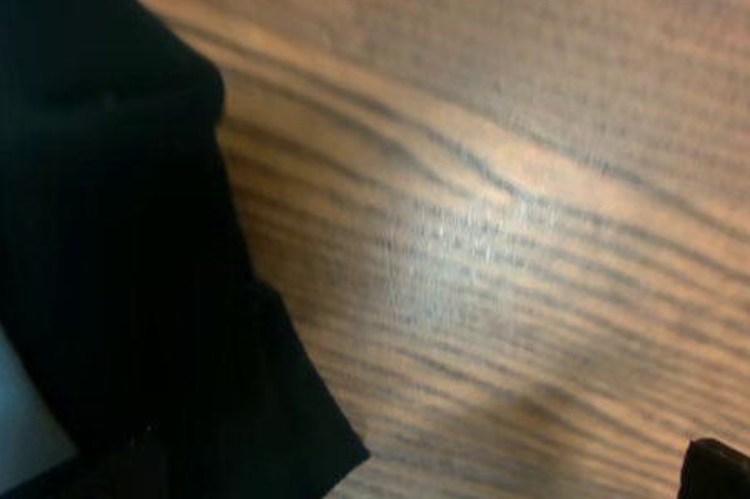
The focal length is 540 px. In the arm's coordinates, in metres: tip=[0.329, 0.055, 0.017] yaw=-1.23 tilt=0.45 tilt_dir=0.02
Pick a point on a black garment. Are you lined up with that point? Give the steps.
Black garment: pixel (55, 99)
Spot straight below the gripper: (405, 412)
Gap right in the picture ≈ -0.072 m
Gap up in the picture ≈ 0.067 m
Picture right, in the arm's axes = (cos(yaw), sin(yaw)) = (cos(-1.23), sin(-1.23)) = (0.334, -0.942)
Picture up, in the arm's axes = (-sin(yaw), cos(yaw)) = (0.942, 0.334)
Move = gap right * picture right + gap up * picture up = -0.072 * (0.334, -0.942) + 0.067 * (0.942, 0.334) = (0.039, 0.090) m
Goal = tip + move = (0.329, 0.055) + (0.039, 0.090) = (0.368, 0.145) m
Distance to move = sqrt(0.039^2 + 0.090^2) = 0.098 m
Lined up (within 0.02 m)? 0.098 >= 0.02, so no
